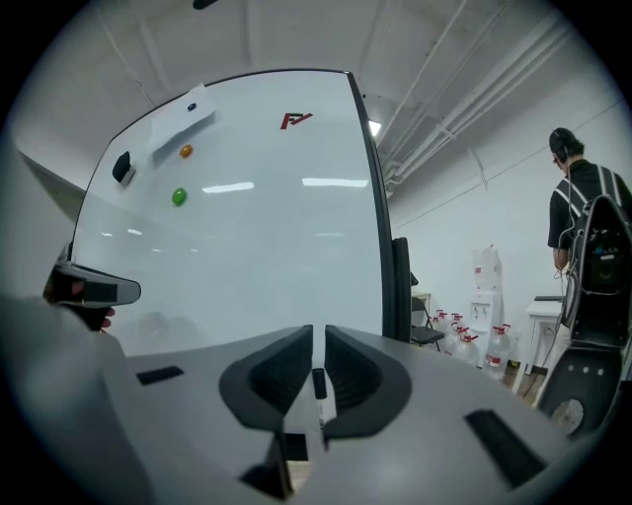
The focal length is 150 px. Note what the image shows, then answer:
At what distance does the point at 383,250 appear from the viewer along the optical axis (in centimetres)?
20.5

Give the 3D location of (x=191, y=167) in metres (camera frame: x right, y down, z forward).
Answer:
(-0.247, -0.166, 0.213)

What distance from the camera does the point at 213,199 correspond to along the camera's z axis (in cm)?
20.5

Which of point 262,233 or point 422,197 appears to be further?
point 422,197

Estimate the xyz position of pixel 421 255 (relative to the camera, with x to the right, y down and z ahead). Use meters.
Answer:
(1.924, 0.062, 2.484)

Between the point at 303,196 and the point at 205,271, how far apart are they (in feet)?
0.597

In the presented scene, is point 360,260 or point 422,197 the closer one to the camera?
point 360,260

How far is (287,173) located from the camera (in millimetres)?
218

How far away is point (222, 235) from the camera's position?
19.7cm

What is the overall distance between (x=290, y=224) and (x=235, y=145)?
20.2 cm

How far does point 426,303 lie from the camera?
2143mm

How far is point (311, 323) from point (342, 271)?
0.260 ft

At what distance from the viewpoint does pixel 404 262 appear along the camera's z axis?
0.189 m

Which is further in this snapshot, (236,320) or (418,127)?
(418,127)

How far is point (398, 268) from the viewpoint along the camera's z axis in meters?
0.193

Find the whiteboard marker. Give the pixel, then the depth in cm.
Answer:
(318, 382), 16.0 cm

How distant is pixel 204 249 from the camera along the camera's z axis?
19.2 centimetres

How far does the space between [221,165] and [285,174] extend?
0.124m
